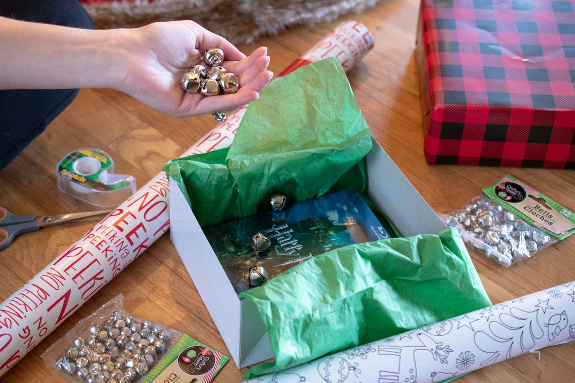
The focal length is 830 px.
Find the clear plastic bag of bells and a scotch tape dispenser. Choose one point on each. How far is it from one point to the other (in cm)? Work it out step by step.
Clear plastic bag of bells: at (497, 231), depth ≈ 95.4 cm
Scotch tape dispenser: at (94, 178), depth ≈ 97.1 cm
Offset across the image ≈ 47.1 cm
Depth offset = 97.1 − 95.4 = 1.7 cm
Straight-line distance = √(offset across the image² + depth offset²) = √(47.1² + 1.7²) = 47.1 cm
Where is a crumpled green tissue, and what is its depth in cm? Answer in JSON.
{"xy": [282, 148], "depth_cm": 90.7}
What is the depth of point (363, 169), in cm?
94.4
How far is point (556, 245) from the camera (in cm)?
96.1
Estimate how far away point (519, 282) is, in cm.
92.5
